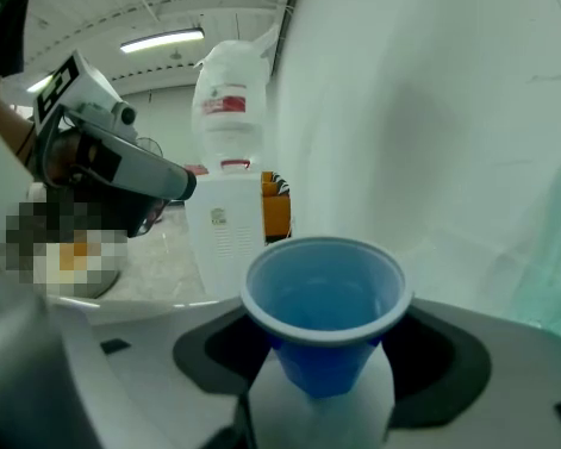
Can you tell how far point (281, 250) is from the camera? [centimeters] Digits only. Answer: 10
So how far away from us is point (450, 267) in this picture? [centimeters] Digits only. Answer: 19
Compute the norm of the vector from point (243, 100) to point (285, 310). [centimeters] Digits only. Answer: 69
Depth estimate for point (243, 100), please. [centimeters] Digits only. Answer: 57
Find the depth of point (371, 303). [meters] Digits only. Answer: 0.09
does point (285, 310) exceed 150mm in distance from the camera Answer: no
